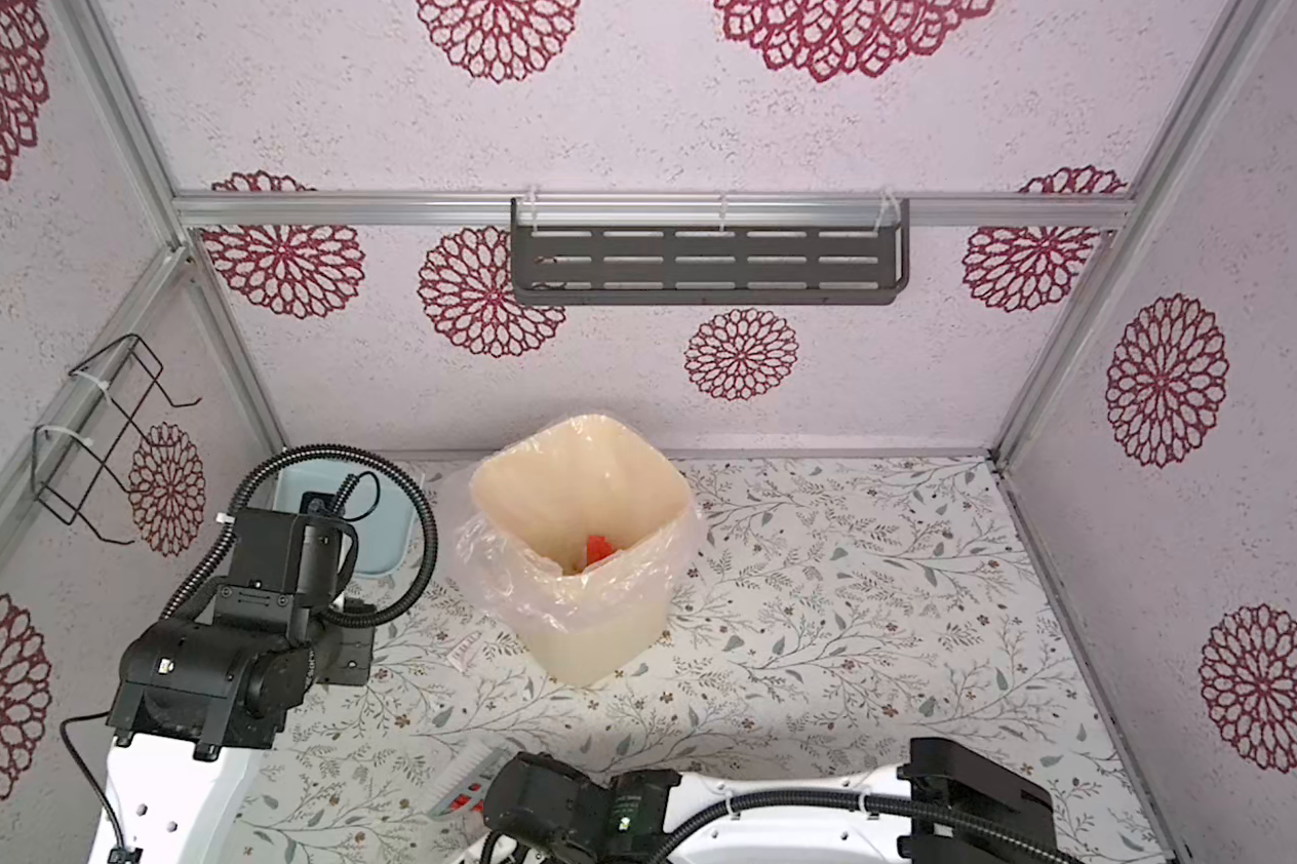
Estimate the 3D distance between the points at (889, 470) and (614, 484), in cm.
52.0
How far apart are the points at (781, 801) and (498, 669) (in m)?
0.544
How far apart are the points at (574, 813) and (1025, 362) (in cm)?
98.0
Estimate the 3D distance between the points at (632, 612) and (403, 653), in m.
0.368
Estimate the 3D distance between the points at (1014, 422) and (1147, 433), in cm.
26.0
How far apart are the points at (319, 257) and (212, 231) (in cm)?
12.9
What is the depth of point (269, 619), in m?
0.470
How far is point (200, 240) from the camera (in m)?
0.975
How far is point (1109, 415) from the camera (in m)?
1.043
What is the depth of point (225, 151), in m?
0.898
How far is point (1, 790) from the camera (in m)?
0.704
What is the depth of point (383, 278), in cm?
103.1
